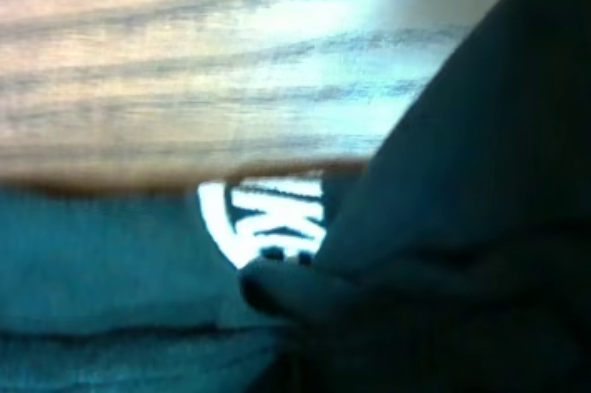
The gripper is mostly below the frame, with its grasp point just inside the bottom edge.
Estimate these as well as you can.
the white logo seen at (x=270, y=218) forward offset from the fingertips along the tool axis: 0.016m.
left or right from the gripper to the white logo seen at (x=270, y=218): Left.
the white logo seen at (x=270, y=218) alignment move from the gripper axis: Left by 0.017m, up by 0.024m.
